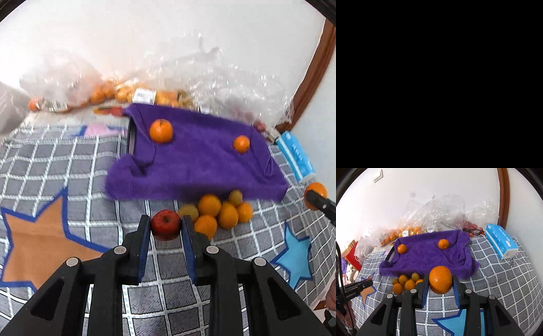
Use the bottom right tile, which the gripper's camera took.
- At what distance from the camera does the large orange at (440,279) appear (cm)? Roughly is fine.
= 10
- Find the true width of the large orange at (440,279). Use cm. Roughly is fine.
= 3
